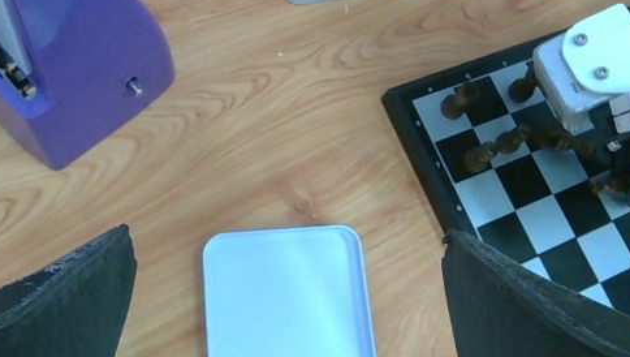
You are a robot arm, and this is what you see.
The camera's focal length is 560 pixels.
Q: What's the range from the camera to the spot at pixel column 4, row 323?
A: 8.2 cm
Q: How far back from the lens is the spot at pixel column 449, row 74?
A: 40.3 cm
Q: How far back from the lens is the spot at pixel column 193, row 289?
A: 34.7 cm
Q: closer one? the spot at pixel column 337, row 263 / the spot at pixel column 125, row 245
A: the spot at pixel column 125, row 245
